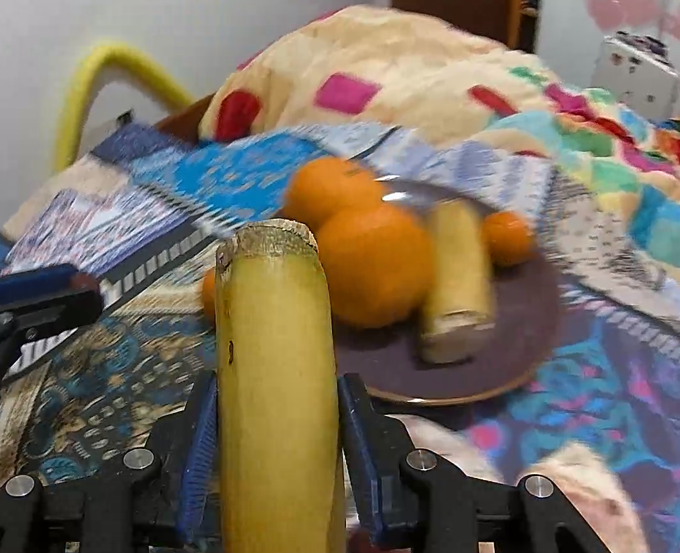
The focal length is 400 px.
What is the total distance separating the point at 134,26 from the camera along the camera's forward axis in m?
1.004

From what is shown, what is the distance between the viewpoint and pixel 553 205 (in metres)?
0.372

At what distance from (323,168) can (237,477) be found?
7.17 inches

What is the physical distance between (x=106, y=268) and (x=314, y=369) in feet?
0.703

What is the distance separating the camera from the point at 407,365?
0.645 ft

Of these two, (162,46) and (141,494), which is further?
(162,46)

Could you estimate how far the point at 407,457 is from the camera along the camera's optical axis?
0.259 ft

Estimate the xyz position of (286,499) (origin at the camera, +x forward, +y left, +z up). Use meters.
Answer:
(0.089, 0.012, -0.056)

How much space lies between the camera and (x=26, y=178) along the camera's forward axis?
2.970 feet

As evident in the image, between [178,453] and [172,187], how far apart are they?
0.304 meters

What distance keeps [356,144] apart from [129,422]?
0.406 meters

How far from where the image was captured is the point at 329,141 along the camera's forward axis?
18.37 inches

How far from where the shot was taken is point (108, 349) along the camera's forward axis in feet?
0.657

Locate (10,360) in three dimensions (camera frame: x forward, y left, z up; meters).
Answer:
(0.103, 0.115, -0.030)

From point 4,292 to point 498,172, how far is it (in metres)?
0.455

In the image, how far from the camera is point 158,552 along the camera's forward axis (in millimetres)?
124

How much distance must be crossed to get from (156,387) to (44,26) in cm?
120.0

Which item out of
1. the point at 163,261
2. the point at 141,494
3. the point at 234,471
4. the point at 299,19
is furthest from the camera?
the point at 299,19

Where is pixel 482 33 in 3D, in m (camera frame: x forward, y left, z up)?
(2.079, -0.963, 1.512)

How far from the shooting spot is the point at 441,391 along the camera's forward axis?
176mm

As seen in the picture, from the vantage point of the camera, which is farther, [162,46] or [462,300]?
[162,46]

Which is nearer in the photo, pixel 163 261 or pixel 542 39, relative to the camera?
pixel 163 261

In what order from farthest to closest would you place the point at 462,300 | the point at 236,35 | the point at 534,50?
1. the point at 534,50
2. the point at 236,35
3. the point at 462,300
